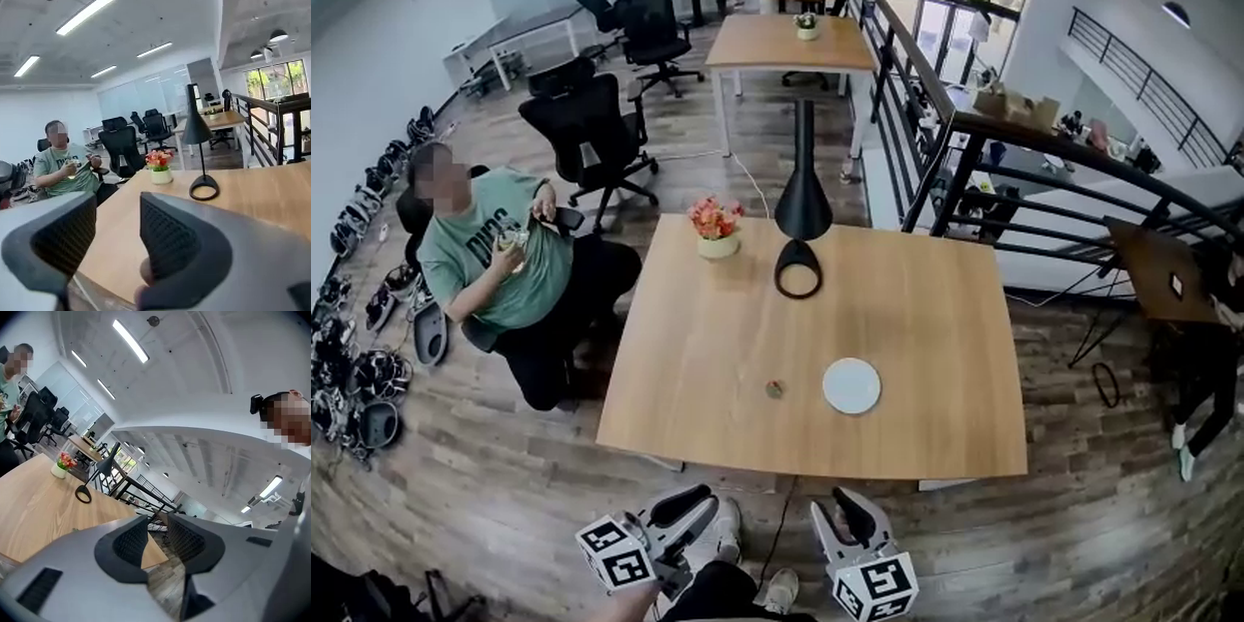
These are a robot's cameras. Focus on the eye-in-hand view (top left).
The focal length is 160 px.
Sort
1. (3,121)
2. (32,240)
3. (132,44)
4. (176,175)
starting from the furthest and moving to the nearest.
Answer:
(132,44) > (3,121) > (176,175) > (32,240)

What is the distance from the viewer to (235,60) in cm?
515.1

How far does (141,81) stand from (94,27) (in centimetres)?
270.2

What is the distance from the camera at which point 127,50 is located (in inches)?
189.59

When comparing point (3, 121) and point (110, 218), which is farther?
point (3, 121)

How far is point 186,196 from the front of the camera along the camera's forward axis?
79.3 centimetres

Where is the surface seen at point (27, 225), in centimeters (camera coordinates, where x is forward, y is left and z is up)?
(5.3, 5.3, -3.5)

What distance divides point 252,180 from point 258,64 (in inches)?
257.16

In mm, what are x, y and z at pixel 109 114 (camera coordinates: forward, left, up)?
(6050, 1900, 1685)

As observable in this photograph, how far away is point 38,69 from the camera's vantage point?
3.710m

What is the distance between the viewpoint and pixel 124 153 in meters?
2.069

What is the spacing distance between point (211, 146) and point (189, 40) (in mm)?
3806

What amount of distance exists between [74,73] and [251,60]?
23.159 ft

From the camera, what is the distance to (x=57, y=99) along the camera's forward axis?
478.6 centimetres

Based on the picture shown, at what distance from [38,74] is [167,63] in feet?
15.160

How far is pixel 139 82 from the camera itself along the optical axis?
17.742 ft

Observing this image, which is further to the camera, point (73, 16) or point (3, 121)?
point (3, 121)

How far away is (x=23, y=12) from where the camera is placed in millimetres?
1400

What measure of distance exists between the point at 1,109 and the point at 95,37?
3671 millimetres

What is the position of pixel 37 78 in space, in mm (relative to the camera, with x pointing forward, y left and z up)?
(3749, 3886, 2473)

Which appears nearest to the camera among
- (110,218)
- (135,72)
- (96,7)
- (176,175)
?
(110,218)

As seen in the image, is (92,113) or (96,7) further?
(92,113)

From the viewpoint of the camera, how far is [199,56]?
15.206 feet
